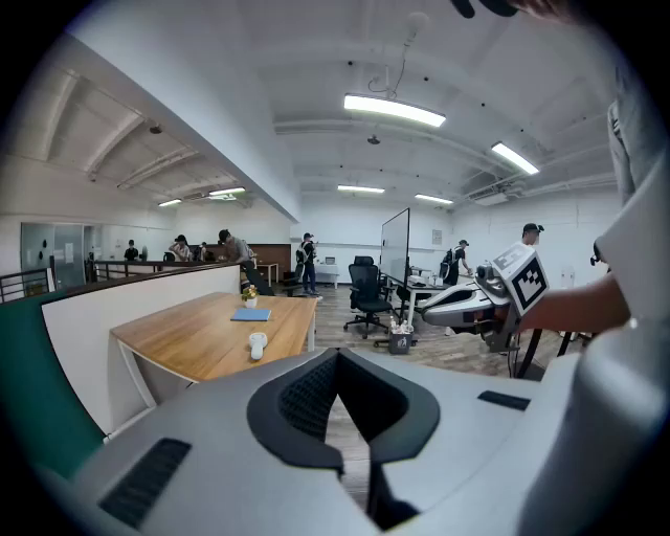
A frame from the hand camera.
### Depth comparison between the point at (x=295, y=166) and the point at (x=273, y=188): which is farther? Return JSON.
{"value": "point at (x=295, y=166)"}

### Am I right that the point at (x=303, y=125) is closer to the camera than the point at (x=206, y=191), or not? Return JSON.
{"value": true}

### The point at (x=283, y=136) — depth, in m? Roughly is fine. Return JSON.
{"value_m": 2.5}

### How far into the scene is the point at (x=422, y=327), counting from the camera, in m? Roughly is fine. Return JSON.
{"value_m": 2.4}

